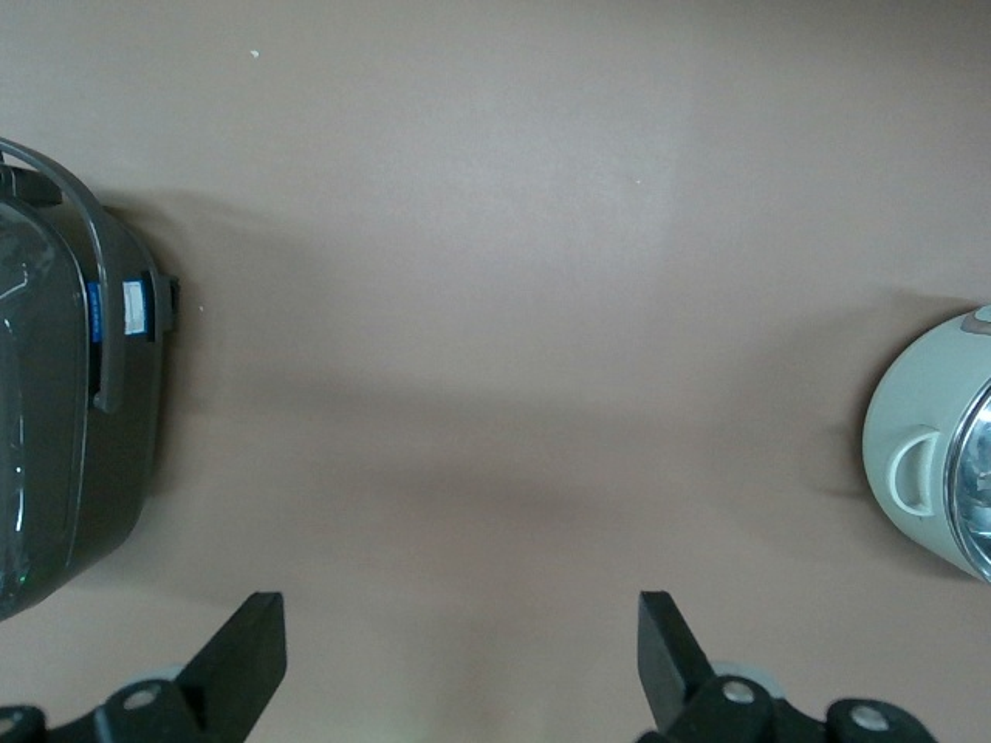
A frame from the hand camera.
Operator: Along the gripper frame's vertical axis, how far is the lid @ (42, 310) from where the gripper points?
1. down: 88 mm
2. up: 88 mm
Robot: 2
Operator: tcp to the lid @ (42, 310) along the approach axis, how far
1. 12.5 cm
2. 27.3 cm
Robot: 2
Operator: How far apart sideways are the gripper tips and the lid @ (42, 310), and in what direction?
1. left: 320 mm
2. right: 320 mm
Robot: 1
